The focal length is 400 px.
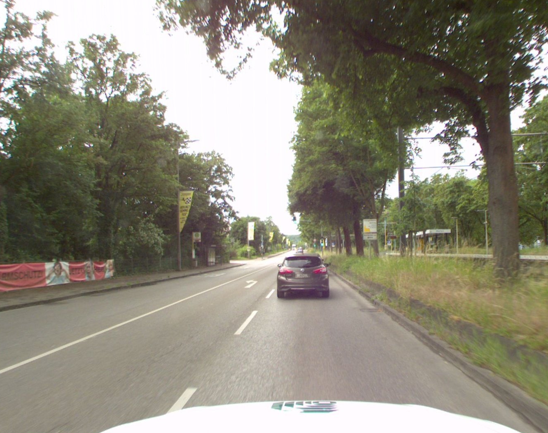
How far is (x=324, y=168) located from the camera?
22628 mm

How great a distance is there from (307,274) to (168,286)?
9.11 m

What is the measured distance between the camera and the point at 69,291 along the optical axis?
15988 millimetres

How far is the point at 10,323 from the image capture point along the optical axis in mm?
9492

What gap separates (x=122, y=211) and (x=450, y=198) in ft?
117

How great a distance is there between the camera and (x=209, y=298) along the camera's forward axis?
1336 centimetres

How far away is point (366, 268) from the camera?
16628 millimetres

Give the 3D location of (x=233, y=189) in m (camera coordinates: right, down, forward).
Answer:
(-4.38, -2.95, 45.65)

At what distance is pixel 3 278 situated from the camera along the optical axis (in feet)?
50.0

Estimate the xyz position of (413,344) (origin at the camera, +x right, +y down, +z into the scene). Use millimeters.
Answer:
(2315, 2067, 6263)

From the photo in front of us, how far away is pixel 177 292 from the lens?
15.7m

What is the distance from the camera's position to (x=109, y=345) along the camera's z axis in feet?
21.9

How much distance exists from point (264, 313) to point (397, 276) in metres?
4.25

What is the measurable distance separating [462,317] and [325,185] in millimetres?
24441

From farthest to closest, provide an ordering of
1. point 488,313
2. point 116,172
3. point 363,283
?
point 116,172 → point 363,283 → point 488,313

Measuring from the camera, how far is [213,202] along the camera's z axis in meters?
44.6

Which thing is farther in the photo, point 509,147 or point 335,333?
point 509,147

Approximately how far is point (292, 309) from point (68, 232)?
14.6 m

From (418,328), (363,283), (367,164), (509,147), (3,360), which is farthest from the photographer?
(367,164)

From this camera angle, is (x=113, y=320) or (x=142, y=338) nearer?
(x=142, y=338)

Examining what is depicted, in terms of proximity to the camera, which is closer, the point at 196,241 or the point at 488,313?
the point at 488,313

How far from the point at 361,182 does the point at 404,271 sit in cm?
1599

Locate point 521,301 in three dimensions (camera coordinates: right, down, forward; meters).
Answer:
(3.23, 1.09, 4.92)
